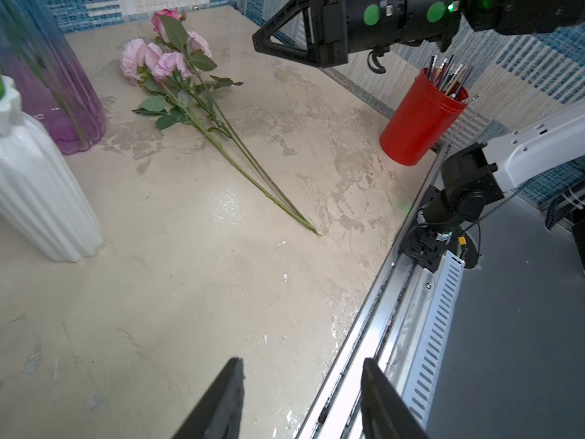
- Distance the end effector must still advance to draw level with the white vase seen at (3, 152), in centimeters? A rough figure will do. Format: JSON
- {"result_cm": 12}
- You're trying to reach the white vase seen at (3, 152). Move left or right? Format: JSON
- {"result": "left"}
